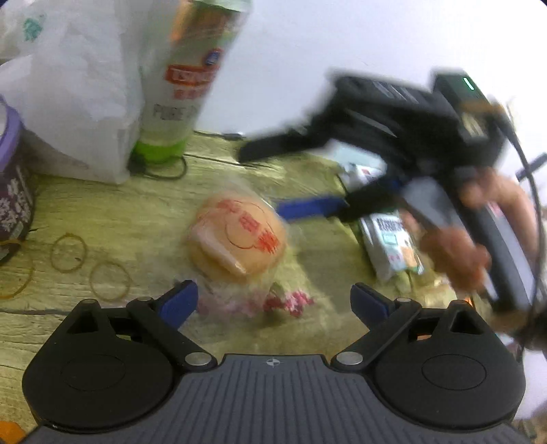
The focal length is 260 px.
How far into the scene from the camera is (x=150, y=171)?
0.203m

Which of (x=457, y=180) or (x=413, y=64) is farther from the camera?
(x=413, y=64)

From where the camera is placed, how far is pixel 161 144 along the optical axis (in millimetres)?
184

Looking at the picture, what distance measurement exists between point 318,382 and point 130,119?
16.4 centimetres

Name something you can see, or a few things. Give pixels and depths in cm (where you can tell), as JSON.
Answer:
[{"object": "clear bag", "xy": [239, 239]}, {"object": "tall green-and-white beer can", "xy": [184, 85], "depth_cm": 14.3}, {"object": "yellow-green wooden table", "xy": [143, 211], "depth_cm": 18.6}, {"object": "purple cup", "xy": [10, 191]}, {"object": "white plastic bag", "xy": [75, 85], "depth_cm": 8.5}, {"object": "snack packet", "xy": [393, 246], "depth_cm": 27.3}]

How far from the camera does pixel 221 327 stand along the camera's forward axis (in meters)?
0.174

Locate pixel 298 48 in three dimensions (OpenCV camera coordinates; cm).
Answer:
(2.3, -16.4, 19.4)

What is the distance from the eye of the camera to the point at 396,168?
14.4cm

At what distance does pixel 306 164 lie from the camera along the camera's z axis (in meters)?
0.318

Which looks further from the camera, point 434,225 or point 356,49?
point 356,49

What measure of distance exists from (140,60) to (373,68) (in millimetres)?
228

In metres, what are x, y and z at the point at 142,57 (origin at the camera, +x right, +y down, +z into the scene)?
(-0.082, -0.108, 0.120)

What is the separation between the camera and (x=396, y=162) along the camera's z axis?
0.139 meters

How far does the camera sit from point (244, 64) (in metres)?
0.199

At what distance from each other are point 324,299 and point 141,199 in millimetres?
182

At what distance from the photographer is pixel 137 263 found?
0.542 ft

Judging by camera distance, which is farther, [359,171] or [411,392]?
[359,171]

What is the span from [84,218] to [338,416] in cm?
20.0
